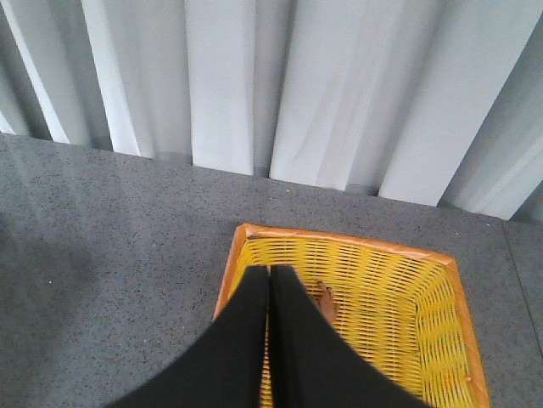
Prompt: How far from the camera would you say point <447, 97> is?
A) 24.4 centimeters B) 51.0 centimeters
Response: B

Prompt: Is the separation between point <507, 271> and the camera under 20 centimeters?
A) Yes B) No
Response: B

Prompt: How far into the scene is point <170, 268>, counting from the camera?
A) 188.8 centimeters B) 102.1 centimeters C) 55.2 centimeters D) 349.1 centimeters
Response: C

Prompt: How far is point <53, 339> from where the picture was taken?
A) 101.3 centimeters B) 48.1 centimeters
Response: B

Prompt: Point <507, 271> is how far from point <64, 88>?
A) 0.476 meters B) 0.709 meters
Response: B

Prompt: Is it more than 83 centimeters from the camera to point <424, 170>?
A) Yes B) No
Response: B

